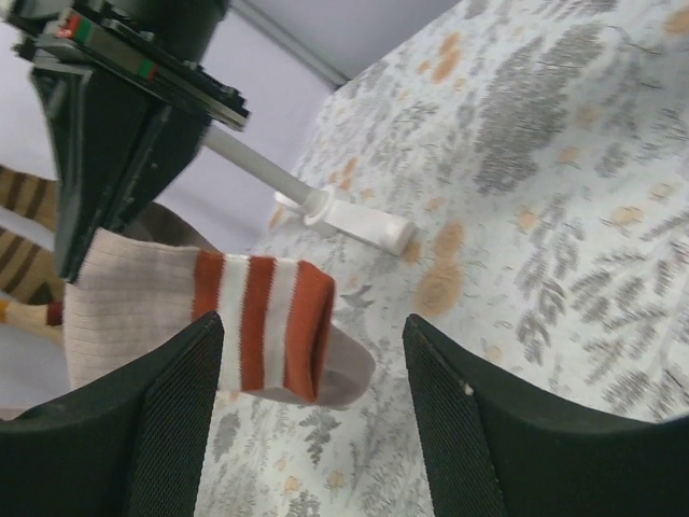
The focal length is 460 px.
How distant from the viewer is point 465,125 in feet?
1.35

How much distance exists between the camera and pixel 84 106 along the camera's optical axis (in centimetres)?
16.0

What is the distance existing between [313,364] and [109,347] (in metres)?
0.08

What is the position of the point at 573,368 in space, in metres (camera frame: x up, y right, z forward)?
(-0.053, 0.110, 0.227)

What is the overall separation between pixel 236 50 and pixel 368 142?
0.38m

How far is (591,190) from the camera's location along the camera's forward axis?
27.0 centimetres

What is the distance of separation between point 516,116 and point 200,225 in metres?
0.54

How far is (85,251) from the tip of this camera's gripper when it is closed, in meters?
0.10

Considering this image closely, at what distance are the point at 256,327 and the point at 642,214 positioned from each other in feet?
0.65

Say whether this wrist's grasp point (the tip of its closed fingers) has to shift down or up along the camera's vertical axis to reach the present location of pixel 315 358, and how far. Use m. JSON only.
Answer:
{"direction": "down", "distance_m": 0.021}

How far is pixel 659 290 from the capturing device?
21.3cm

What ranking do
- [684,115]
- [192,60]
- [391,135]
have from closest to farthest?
[192,60]
[684,115]
[391,135]

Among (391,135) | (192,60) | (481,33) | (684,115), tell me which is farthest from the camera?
(391,135)

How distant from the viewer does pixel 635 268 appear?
0.23m

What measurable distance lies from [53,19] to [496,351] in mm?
269

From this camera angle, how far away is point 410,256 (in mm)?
385

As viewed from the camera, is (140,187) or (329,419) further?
(329,419)

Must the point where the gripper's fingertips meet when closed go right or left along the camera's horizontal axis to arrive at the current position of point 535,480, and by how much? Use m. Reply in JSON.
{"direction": "right", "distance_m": 0.035}

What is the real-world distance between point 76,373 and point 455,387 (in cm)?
15.7

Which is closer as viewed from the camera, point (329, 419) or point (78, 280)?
point (78, 280)

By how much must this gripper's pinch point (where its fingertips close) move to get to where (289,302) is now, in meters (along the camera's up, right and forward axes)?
(0.002, -0.013, 0.041)

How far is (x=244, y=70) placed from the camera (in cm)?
80.5

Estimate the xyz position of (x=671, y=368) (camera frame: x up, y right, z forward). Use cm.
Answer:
(-4.5, 13.4, 19.4)

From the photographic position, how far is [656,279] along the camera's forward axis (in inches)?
8.53

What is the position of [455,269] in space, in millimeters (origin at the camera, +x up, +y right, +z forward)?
(-8, 78, 331)

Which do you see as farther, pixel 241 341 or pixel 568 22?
pixel 568 22

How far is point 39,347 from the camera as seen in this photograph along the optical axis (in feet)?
2.01
